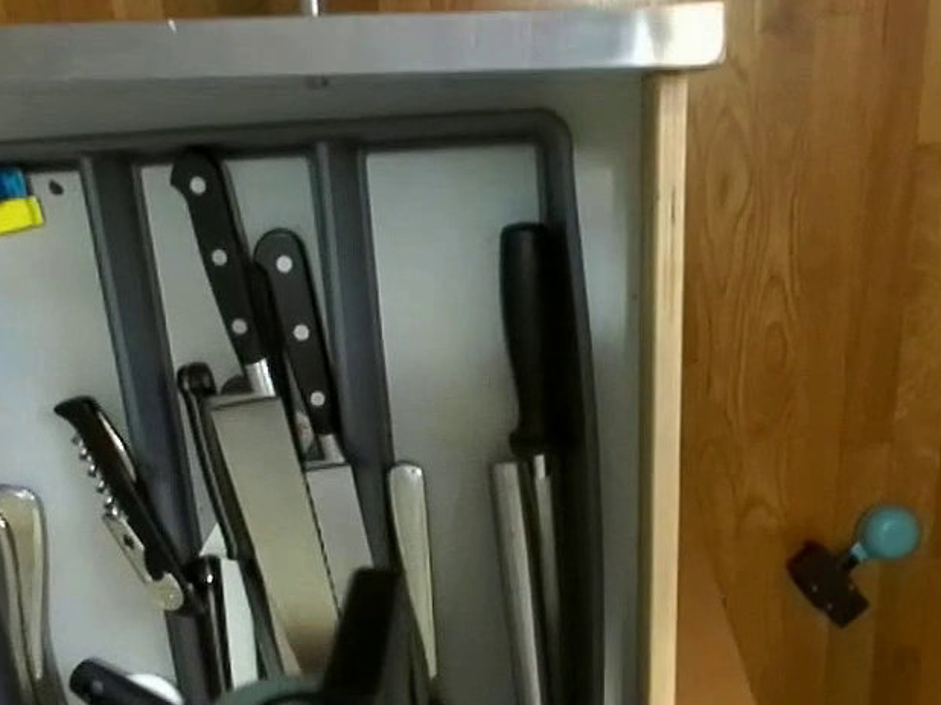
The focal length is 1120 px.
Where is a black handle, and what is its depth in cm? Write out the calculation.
Location: (282, 255)
Opposite edges: (272, 230), (335, 435)
Apparent size = sqrt((335 - 272)^2 + (435 - 230)^2) = 214 px
True size: about 10.3 cm
Distance from the camera = focal length * true size / apparent size = 1120 * 10.3 / 214 = 53.9 cm
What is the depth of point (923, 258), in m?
1.234
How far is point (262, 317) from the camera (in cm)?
53.3
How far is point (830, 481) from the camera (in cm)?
132.1
